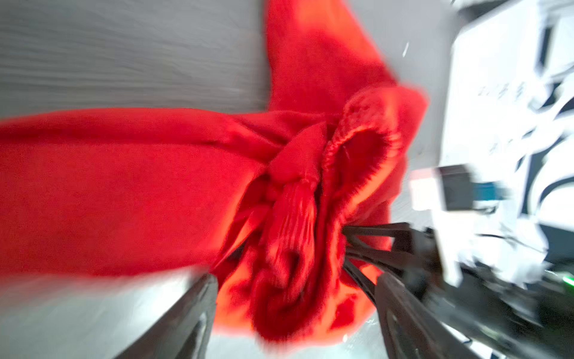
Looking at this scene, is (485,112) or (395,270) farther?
(485,112)

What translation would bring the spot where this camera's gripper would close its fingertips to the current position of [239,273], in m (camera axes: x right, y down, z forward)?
(-0.040, 0.021, 0.059)

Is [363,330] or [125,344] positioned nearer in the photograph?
[125,344]

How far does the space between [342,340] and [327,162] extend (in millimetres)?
291

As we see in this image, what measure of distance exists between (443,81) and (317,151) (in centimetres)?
42.1

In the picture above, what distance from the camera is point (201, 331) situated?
0.278ft

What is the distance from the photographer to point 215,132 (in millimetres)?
141

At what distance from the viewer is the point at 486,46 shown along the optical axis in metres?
0.368

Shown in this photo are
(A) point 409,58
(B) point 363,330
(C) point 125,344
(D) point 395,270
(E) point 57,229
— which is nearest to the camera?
(E) point 57,229

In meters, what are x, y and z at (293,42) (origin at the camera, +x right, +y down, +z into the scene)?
(0.001, -0.107, 0.176)

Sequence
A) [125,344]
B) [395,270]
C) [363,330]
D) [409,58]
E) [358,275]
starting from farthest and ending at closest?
[363,330], [409,58], [358,275], [395,270], [125,344]

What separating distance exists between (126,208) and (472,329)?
0.249 metres

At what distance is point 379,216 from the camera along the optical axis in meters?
0.229

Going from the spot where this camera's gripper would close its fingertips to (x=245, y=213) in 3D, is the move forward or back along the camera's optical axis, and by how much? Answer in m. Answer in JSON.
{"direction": "forward", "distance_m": 0.060}

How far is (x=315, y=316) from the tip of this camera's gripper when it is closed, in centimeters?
6.7

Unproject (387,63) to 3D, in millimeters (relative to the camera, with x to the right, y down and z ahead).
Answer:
(132, -143, 281)

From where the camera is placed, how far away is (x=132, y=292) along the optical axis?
134 millimetres

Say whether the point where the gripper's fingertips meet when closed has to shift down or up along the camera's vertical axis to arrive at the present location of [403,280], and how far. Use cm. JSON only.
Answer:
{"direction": "down", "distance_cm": 3.2}

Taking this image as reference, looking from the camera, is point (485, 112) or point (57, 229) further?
point (485, 112)

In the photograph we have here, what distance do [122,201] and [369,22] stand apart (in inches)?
11.69

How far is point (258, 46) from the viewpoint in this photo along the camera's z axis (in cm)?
16.2

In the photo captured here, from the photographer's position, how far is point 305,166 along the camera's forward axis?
154mm

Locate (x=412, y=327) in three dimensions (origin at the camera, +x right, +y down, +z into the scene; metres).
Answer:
(0.043, 0.052, 0.072)

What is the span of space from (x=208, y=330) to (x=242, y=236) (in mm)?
65

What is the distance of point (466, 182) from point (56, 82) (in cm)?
26.0

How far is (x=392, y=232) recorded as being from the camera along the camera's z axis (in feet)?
0.641

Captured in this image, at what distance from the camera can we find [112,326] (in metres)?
0.130
